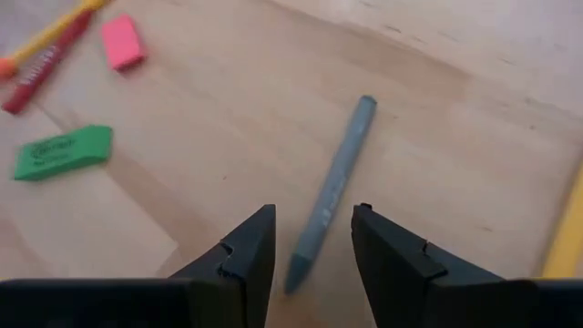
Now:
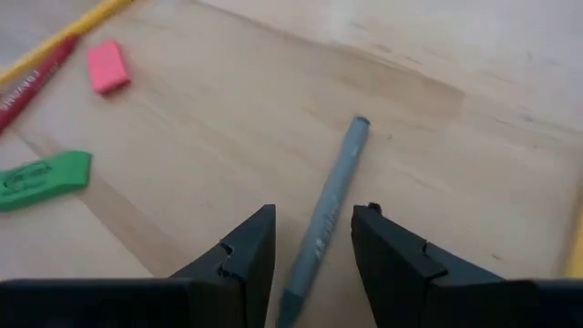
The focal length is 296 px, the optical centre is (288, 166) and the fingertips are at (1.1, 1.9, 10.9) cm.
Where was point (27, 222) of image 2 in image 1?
[55, 191]
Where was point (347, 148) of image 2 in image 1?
[354, 126]
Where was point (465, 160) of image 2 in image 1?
[466, 140]
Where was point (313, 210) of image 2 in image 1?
[321, 183]
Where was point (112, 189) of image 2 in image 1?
[133, 162]
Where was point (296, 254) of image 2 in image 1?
[304, 223]
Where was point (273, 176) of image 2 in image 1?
[284, 152]
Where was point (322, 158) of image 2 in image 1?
[330, 136]
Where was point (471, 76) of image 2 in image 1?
[478, 59]
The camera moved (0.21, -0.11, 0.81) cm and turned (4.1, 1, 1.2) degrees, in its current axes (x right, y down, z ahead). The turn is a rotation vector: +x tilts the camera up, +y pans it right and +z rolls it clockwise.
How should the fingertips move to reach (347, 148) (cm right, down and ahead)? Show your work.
Match in image 1: (354, 126)
Lens distortion: small
Corrected for the turn = (354, 126) rotated by (-4.1, -1, -1.2) degrees = (348, 146)
Parallax in y = 146 − 148 = -2 px, too small to triangulate
Estimated depth ≈ 12.2 cm
Right of the camera = (x − centre x) × depth / focal length = (347 − 288) × 12.2 / 296 = 2.4 cm
Down from the camera = (y − centre y) × depth / focal length = (148 − 166) × 12.2 / 296 = -0.7 cm
Offset = (right, down, depth) − fingertips = (2.4, -0.7, 12.2) − (1.1, 1.9, 10.9) = (1.3, -2.6, 1.3) cm
Between the fingers? no
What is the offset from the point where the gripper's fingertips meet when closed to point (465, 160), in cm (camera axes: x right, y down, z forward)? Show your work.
Match in image 1: (466, 140)
Lens distortion: small
Corrected for the turn = (466, 140) rotated by (-4.1, -1, -1.2) degrees = (458, 158)
Parallax in x = 458 − 465 = -7 px, too small to triangulate
Estimated depth ≈ 11.2 cm
Right of the camera = (x − centre x) × depth / focal length = (465 − 288) × 11.2 / 296 = 6.7 cm
Down from the camera = (y − centre y) × depth / focal length = (160 − 166) × 11.2 / 296 = -0.2 cm
Offset = (right, down, depth) − fingertips = (6.7, -0.2, 11.2) − (1.1, 1.9, 10.9) = (5.6, -2.1, 0.3) cm
Between the fingers? no
